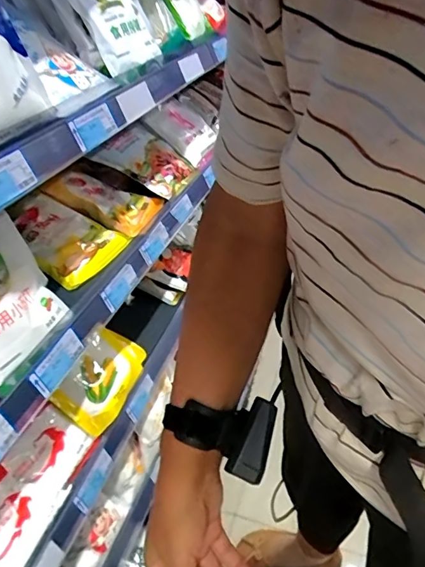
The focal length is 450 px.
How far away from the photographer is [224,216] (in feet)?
1.235

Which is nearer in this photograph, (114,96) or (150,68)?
(114,96)

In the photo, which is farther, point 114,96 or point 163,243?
point 163,243

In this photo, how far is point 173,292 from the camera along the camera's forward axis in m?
0.942

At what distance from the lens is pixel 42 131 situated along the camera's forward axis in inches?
17.88

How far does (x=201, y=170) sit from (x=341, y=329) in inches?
25.43

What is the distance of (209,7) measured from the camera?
0.866m

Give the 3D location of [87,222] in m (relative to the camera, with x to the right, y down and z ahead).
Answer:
(-0.190, -0.093, 0.687)

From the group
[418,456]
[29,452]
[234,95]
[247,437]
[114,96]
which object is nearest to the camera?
[234,95]

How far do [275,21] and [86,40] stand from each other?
427 millimetres

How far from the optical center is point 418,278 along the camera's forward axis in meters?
0.206

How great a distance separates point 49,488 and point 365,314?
1.717 ft

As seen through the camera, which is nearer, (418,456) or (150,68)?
(418,456)

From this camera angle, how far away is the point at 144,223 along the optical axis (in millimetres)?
736

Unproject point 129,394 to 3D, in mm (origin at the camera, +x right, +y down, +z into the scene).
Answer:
(-133, 178, 732)

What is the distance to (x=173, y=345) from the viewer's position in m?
0.873

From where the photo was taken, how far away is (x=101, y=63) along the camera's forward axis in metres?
0.587

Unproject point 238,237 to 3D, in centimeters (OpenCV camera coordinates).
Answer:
(2.2, -3.8, 37.0)

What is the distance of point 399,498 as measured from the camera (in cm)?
32.4

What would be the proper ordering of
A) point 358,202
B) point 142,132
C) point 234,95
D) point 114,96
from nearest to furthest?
point 358,202 < point 234,95 < point 114,96 < point 142,132

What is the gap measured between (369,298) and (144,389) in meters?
0.602

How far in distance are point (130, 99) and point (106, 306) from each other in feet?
0.919

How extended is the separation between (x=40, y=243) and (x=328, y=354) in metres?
0.461
